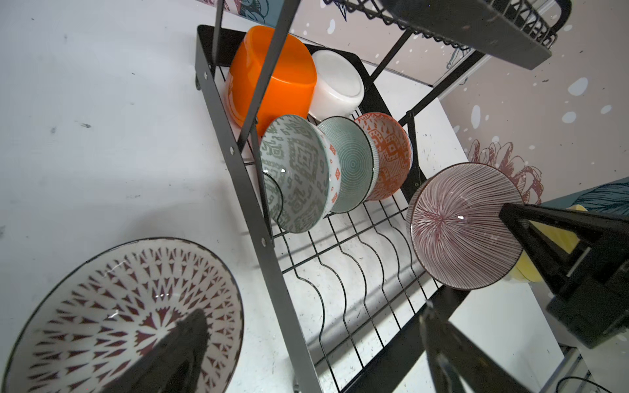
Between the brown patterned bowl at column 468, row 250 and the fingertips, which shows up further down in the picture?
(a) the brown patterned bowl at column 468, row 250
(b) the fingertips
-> b
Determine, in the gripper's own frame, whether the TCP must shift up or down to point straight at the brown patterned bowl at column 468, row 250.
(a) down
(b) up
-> a
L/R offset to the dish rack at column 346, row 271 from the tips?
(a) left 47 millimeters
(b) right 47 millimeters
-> b
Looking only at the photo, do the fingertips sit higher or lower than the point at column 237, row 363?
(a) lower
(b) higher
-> b
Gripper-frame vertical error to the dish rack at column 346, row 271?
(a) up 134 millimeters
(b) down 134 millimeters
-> b
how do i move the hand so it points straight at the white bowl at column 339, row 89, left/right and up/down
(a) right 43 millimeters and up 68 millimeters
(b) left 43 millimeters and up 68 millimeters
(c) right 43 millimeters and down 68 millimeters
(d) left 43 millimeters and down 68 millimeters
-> a
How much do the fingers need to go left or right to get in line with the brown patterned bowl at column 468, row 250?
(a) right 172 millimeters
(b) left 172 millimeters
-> a
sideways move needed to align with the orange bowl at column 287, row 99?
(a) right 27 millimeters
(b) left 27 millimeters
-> b
